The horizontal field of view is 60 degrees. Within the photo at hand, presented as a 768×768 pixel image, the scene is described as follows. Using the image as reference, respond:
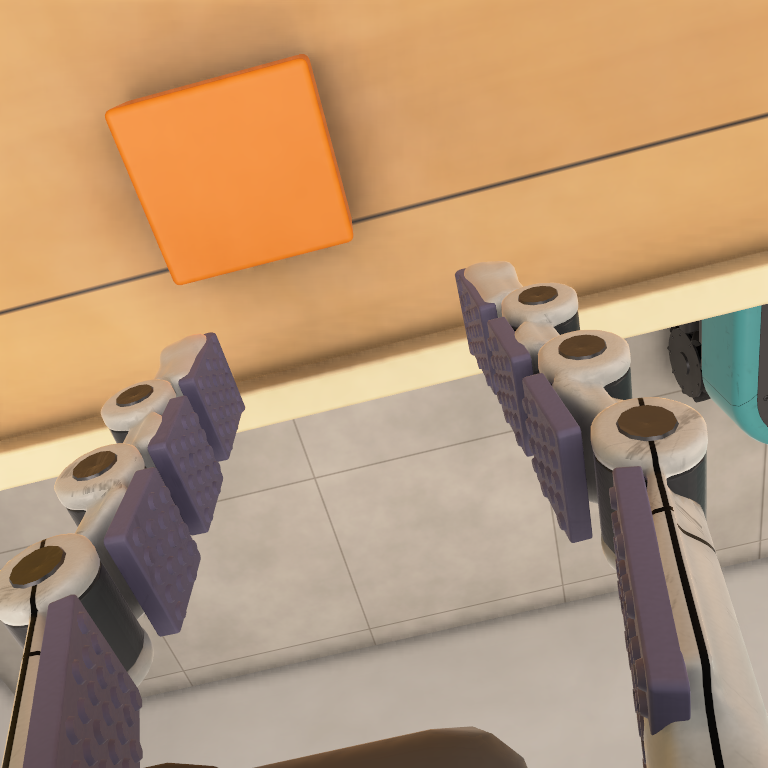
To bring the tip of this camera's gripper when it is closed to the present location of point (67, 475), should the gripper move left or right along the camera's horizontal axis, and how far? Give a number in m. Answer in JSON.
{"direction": "left", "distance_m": 0.047}

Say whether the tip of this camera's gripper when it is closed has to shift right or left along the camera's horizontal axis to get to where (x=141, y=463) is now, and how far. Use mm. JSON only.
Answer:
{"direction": "left", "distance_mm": 34}

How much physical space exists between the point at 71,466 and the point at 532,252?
15.9cm

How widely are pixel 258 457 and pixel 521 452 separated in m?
0.458

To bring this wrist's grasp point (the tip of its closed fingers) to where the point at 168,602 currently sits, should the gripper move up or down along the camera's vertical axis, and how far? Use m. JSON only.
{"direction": "down", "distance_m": 0.037}

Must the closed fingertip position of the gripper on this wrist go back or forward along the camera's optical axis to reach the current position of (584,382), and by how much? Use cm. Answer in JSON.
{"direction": "back", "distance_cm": 4.3}

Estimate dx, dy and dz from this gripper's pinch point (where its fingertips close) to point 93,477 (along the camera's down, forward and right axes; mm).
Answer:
(18, -36, -41)

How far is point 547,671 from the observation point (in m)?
1.251

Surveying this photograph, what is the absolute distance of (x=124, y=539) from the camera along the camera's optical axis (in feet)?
0.325

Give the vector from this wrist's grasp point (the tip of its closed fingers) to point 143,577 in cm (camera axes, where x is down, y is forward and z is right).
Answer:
(3.2, -4.7, -2.9)

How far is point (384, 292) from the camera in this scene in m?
0.226

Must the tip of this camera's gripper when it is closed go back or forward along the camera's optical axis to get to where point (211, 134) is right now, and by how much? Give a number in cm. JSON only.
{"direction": "forward", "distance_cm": 2.8}

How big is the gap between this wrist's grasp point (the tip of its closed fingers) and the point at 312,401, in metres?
0.083

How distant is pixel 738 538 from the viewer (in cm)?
132.1

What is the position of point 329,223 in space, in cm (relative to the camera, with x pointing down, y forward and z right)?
(-4.6, 19.1, -1.6)

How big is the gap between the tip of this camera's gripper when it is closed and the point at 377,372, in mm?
78

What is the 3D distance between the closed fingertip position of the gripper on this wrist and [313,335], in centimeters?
8.5

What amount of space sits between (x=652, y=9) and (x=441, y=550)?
116.9 cm

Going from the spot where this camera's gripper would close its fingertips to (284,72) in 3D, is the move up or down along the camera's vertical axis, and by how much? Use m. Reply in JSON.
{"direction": "up", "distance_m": 0.078}

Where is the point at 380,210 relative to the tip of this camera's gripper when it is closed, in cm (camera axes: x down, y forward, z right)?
(-5.3, 6.3, 0.7)
